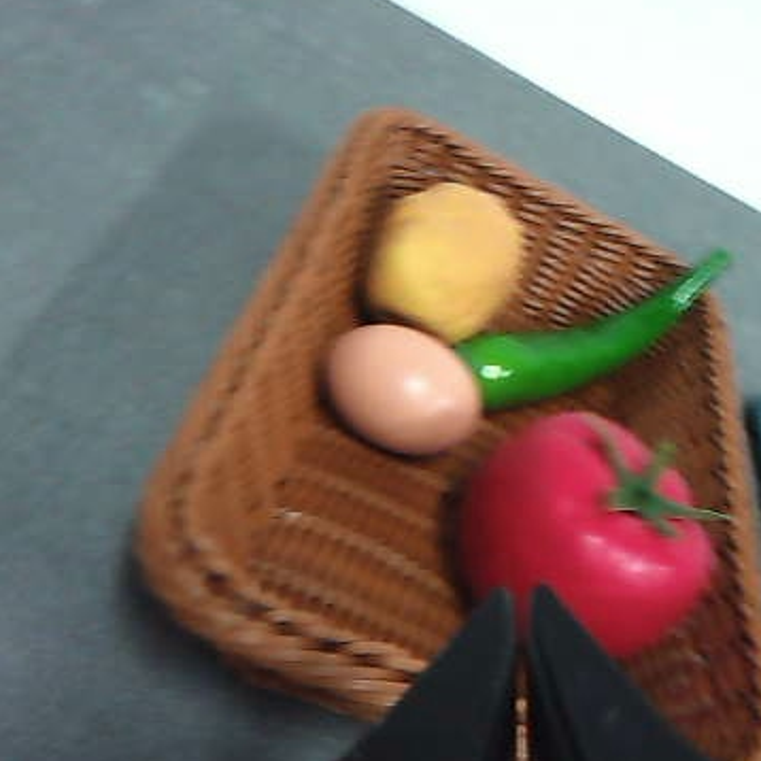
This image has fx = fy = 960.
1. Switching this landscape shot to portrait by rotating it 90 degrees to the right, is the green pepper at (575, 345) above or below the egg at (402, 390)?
below
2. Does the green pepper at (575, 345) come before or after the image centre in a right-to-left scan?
before
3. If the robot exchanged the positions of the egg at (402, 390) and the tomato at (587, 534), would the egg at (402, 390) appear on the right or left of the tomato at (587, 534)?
right
